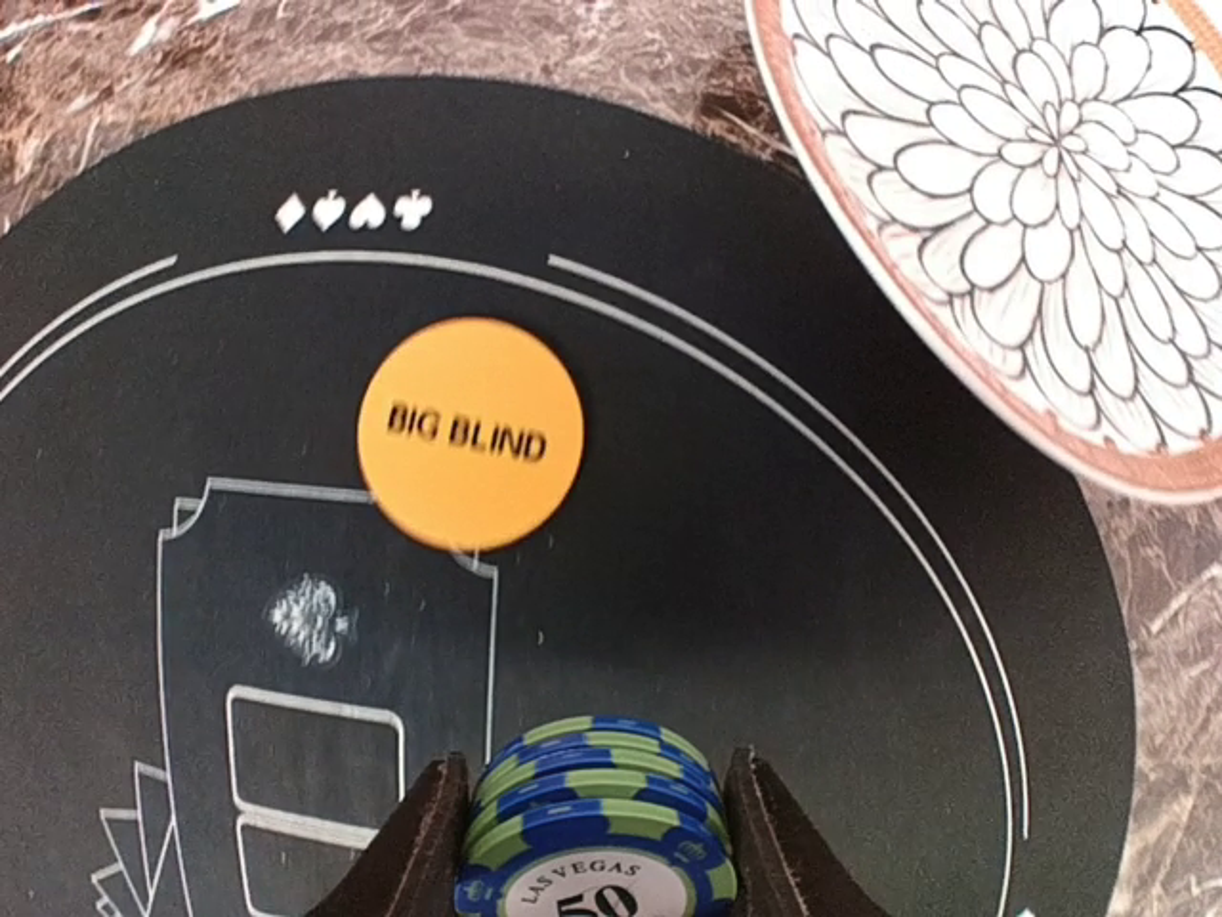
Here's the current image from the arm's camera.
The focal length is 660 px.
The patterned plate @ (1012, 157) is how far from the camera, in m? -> ~0.144 m
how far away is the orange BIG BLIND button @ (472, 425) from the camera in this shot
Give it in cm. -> ~13.9 cm
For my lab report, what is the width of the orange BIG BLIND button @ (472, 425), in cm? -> ~5.0 cm
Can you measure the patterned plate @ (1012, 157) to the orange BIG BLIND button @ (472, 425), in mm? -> ~163 mm
